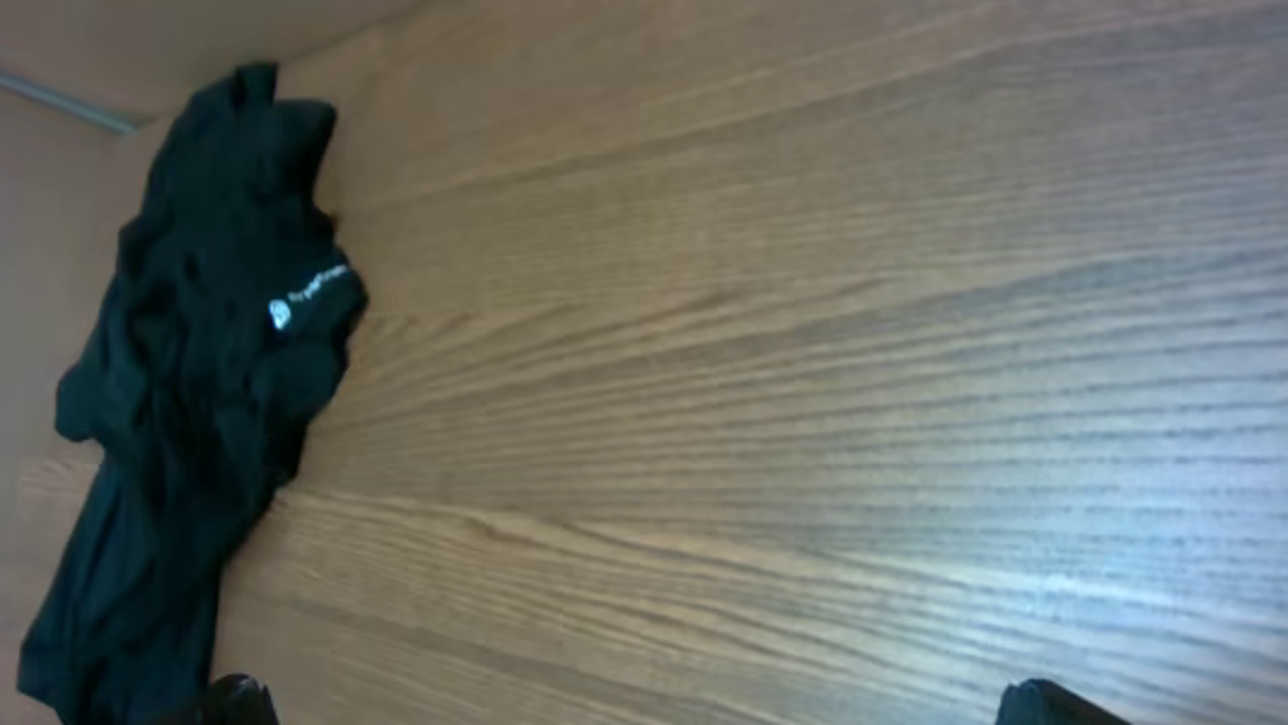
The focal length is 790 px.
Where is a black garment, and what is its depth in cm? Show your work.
Location: (201, 378)
Endpoints: (62, 719), (313, 101)
Size in pixels = sqrt((313 - 62)**2 + (719 - 101)**2) = 667 px
True size ~ 53.3 cm
Depth = focal length * true size / size in pixels = 790 * 53.3 / 667 = 63.1 cm
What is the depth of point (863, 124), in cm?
36.2
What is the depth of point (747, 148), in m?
0.40
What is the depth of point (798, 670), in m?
0.33
